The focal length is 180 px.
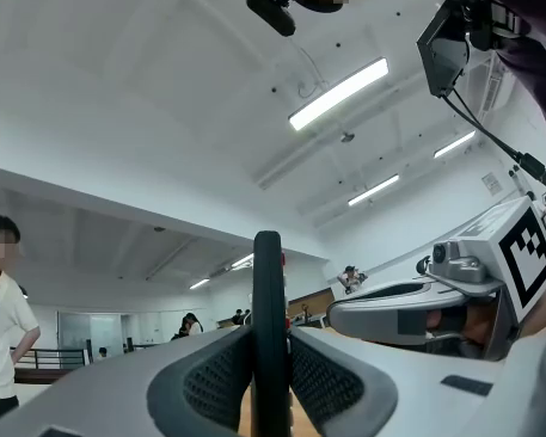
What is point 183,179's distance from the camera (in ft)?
6.92

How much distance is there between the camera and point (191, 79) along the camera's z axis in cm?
191.5

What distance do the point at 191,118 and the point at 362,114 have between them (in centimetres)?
277.4

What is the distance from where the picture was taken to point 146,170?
170.7 centimetres

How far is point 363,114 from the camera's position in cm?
281.1

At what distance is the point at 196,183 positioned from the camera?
2.27m

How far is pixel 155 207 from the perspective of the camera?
1665 mm

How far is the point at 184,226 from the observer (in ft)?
6.52

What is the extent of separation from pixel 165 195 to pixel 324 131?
2693mm

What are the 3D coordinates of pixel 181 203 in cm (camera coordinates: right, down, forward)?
(-105.7, -18.9, 195.2)

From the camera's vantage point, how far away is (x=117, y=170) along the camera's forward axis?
4.673ft

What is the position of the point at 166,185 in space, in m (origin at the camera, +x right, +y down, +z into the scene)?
(-1.198, -0.395, 1.872)

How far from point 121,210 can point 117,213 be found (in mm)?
57

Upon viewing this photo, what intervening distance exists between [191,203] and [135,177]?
706mm

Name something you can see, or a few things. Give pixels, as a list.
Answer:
- remote (269, 368)
